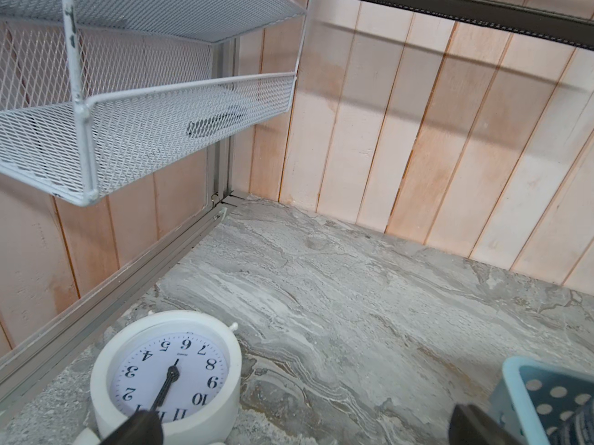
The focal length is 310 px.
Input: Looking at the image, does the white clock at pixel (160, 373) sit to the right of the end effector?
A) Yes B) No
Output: B
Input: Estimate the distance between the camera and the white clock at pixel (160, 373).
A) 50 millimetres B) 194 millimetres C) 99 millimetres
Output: B
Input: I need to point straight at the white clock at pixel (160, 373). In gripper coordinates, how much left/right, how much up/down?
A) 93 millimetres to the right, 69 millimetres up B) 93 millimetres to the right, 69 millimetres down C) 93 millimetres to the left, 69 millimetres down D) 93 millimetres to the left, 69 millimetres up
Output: C
